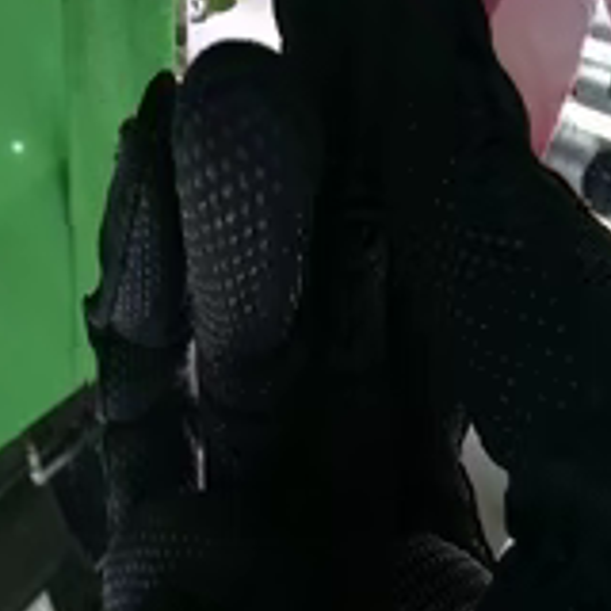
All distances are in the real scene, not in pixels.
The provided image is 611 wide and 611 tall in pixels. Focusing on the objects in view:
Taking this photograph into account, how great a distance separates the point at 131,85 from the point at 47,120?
0.710ft

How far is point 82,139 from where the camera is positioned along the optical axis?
3.586 ft

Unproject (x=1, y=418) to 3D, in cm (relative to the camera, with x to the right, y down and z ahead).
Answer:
(-86.9, 18.2, 117.4)

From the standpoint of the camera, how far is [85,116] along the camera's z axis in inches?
42.58

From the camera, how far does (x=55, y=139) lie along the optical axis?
104.9cm

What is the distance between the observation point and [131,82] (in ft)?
3.707

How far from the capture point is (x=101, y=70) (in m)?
1.072

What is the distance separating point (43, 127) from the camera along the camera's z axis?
1.024m

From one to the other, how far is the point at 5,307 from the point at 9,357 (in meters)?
0.093

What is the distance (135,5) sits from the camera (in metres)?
1.081

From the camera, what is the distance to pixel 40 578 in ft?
6.315

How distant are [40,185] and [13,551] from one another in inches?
55.85

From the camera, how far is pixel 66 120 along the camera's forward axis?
1.056 m

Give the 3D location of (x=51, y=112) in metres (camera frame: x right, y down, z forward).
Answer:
(-0.635, -0.271, 1.024)

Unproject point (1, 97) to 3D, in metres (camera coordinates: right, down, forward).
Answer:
(-0.704, -0.271, 0.940)
